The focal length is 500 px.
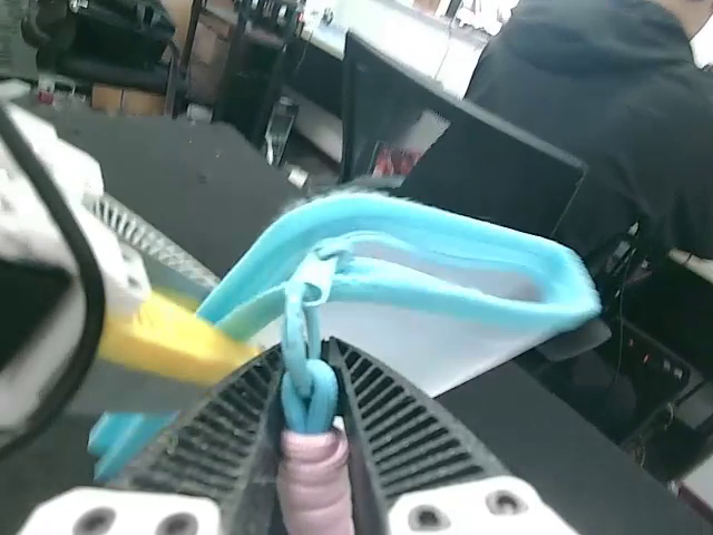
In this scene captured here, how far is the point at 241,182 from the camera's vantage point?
0.551 meters

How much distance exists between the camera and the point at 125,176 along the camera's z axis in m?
0.475

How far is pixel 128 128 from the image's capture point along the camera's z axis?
1.816 feet

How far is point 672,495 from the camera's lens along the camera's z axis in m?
0.399

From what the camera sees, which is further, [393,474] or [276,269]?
[276,269]

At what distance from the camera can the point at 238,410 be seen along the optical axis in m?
0.097

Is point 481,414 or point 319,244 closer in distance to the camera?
point 319,244

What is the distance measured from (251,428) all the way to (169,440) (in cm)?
1.4

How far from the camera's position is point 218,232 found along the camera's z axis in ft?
1.505

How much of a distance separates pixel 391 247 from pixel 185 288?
7.7 centimetres

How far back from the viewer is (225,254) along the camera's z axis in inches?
17.18

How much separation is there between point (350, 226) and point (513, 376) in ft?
1.164

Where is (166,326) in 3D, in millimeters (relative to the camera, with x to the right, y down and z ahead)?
(-45, 15, 124)

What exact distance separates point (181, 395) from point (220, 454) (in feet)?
0.170

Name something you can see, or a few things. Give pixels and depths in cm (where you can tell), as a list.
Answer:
- pink bead (313, 469): 10.7 cm
- little blue cord (299, 336)
- zip slider (313, 273): 12.9 cm

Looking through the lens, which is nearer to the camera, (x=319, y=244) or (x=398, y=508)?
(x=398, y=508)

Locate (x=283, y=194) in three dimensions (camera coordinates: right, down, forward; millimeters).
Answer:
(-74, -78, 565)

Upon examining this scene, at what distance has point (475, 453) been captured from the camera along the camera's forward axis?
0.085m
